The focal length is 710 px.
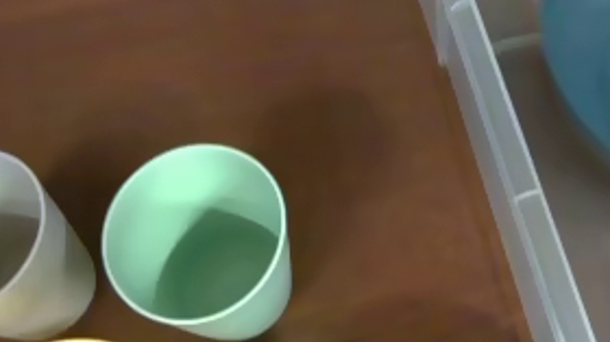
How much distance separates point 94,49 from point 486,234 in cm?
26.2

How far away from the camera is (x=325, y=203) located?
0.38 metres

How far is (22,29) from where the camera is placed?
46.3 centimetres

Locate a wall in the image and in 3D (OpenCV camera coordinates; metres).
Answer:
(504, 138), at (0.069, -0.011, 0.240)

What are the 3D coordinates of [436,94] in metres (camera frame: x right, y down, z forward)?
(0.076, -0.044, 0.404)

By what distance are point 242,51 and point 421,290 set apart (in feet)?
0.60

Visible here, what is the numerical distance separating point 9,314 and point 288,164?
0.16 m

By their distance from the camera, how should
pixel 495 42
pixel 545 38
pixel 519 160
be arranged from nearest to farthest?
pixel 519 160
pixel 545 38
pixel 495 42

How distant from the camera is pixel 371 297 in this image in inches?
14.02

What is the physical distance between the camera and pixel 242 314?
292 millimetres

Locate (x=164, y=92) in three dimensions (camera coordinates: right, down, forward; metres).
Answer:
(-0.082, -0.046, 0.428)

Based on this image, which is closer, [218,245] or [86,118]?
[218,245]

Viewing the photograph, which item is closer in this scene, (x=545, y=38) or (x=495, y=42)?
(x=545, y=38)

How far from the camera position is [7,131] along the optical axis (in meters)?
0.43

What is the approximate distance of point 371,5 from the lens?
0.44 m

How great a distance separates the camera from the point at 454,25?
26.8cm

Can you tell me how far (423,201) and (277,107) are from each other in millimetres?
102

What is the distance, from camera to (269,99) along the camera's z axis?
1.368 feet
